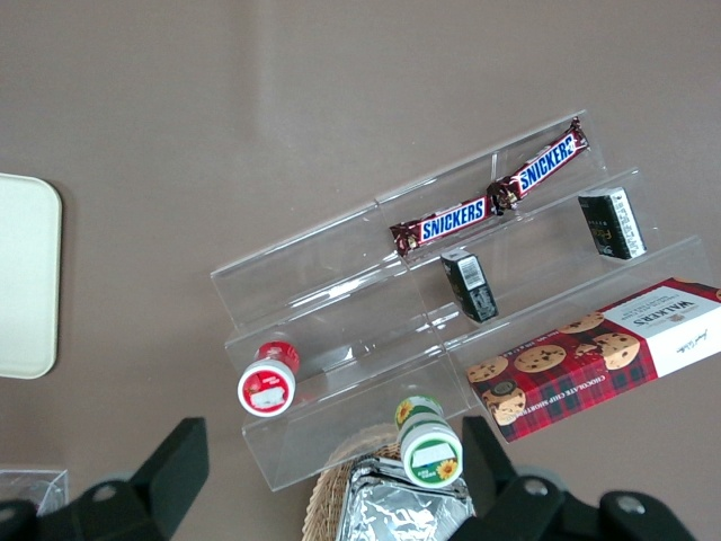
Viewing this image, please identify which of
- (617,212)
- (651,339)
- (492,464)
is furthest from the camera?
(617,212)

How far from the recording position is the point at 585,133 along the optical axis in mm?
564

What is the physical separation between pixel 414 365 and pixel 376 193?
234 millimetres

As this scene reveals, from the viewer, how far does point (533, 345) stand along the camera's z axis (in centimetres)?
43.7

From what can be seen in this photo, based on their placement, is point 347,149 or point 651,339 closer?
point 651,339

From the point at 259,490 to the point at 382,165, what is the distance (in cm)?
47.2

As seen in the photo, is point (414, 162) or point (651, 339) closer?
point (651, 339)

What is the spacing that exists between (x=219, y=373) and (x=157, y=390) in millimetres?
83

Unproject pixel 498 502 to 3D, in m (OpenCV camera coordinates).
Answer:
(0.028, 0.051, 0.097)

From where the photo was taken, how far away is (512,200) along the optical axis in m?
0.510

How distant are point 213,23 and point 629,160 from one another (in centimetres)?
54.9

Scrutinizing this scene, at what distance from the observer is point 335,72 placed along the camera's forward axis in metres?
0.550

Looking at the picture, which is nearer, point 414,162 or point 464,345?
point 464,345

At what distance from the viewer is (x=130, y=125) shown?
1.794 ft

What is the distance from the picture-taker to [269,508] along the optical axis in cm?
62.2

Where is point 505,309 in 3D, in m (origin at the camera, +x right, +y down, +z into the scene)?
(0.184, 0.056, 0.596)

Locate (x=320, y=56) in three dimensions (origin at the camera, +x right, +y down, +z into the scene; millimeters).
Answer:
(-57, -256, 547)

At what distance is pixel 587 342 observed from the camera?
0.397m

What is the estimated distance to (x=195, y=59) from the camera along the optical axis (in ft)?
1.772

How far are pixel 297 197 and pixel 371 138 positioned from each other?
11.9cm

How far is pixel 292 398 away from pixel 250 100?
1.190 feet

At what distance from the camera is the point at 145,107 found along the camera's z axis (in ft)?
1.788

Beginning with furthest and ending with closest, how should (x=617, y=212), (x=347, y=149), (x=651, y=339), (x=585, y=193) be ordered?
(x=347, y=149) > (x=585, y=193) > (x=617, y=212) > (x=651, y=339)
